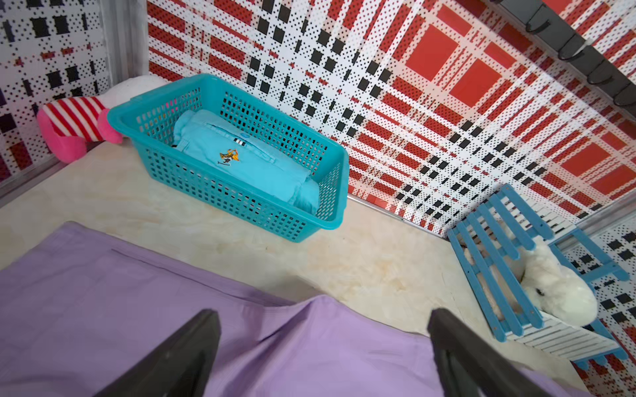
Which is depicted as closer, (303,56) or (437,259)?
(303,56)

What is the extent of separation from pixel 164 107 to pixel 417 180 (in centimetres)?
58.4

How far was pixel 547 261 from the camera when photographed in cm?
45.9

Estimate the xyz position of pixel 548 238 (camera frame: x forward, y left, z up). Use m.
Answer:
(0.476, -0.488, -0.084)

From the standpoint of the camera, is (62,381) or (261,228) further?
(261,228)

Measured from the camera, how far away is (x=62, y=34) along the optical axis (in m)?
0.320

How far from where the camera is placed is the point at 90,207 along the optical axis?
30.2 centimetres

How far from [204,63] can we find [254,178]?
10.78 inches

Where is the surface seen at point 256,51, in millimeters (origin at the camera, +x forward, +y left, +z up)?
(437, 125, 266)

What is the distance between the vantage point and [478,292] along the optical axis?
549mm

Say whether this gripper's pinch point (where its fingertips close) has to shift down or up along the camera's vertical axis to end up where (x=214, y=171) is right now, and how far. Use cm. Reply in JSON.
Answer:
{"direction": "up", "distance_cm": 8.2}

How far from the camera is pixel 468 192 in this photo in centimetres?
62.1

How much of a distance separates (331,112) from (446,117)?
25.6cm

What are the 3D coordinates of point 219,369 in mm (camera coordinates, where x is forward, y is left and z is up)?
(251, 115, -183)

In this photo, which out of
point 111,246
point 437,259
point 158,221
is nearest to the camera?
point 111,246

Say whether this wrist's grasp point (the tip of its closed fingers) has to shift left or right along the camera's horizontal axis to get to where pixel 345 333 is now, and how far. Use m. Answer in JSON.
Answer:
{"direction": "right", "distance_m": 0.038}

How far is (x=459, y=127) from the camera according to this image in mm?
510

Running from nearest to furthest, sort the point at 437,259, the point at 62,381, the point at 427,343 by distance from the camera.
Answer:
the point at 62,381
the point at 427,343
the point at 437,259

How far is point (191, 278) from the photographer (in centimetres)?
30.0

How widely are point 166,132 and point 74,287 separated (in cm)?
24.6

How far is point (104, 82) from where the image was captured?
1.345ft

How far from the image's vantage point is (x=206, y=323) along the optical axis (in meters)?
0.087

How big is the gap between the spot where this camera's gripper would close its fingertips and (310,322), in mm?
263

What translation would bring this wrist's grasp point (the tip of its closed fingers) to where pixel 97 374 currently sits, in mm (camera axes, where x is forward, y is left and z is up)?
(115, 211, -108)

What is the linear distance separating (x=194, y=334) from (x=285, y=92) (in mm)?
486

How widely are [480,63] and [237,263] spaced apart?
0.553 metres
